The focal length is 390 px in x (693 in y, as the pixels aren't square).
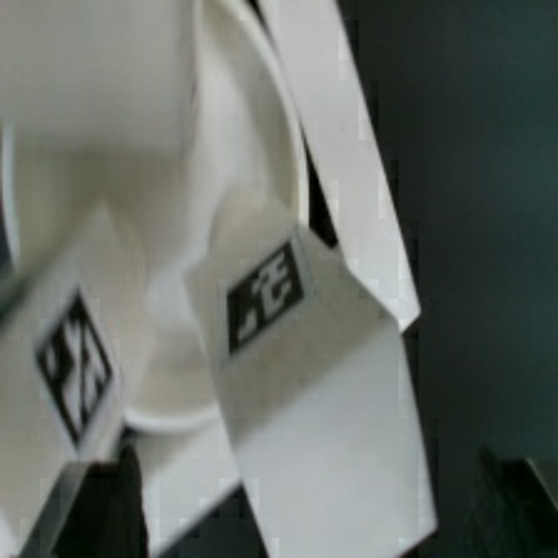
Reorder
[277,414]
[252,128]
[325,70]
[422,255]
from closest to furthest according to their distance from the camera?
[277,414] < [325,70] < [252,128] < [422,255]

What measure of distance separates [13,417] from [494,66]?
0.590 ft

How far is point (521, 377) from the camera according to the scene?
202 mm

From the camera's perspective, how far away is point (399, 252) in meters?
0.15

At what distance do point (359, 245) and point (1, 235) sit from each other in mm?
142

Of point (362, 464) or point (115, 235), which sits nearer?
point (362, 464)

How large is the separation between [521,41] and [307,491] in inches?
5.83

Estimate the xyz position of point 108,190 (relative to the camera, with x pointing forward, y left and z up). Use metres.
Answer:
(0.154, 0.068, 0.018)

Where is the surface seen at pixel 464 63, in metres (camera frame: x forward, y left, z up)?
(0.162, -0.074, 0.049)

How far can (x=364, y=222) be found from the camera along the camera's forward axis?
0.14 meters

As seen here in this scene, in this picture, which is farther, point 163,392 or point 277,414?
point 163,392

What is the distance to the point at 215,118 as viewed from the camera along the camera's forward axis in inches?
5.93

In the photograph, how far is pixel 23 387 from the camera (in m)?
0.10

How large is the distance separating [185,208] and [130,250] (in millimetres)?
23

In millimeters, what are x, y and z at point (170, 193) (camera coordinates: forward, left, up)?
(156, 44, 18)

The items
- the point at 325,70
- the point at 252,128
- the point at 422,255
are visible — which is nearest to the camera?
the point at 325,70

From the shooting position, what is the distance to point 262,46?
12.9cm

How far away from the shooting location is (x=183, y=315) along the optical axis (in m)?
0.17

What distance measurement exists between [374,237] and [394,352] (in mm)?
74

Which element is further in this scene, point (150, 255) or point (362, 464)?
point (150, 255)

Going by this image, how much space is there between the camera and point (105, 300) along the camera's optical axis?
0.419 ft

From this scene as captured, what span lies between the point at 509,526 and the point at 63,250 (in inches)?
4.73

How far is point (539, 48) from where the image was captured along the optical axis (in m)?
0.16
